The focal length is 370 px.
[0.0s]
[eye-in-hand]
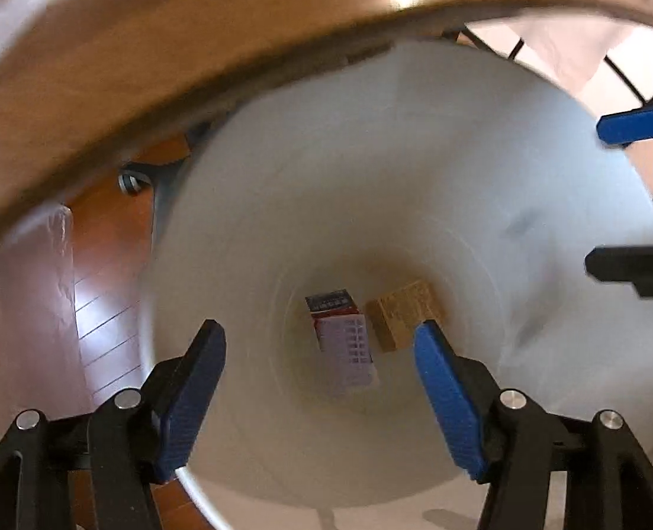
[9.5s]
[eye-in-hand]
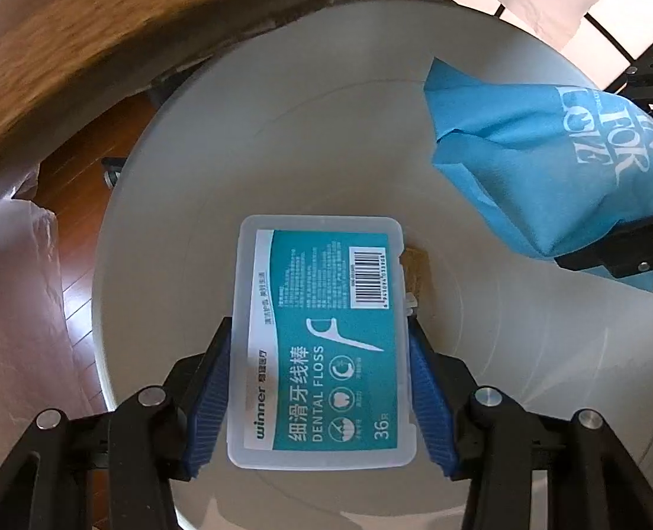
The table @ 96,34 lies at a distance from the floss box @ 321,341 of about 9.2 cm.
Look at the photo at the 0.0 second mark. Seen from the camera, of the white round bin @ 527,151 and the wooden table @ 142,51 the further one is the white round bin.
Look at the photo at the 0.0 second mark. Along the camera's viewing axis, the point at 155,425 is 6.5 cm out.
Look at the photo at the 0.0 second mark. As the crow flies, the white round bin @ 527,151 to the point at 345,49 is 16.1 cm.
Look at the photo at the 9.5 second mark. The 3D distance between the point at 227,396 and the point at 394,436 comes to 4.7 cm.
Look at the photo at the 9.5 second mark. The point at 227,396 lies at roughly 9.3 cm from the camera.
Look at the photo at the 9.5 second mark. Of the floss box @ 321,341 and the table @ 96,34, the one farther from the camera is the floss box.
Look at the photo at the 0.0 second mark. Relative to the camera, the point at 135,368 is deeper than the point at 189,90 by 77.0 cm.
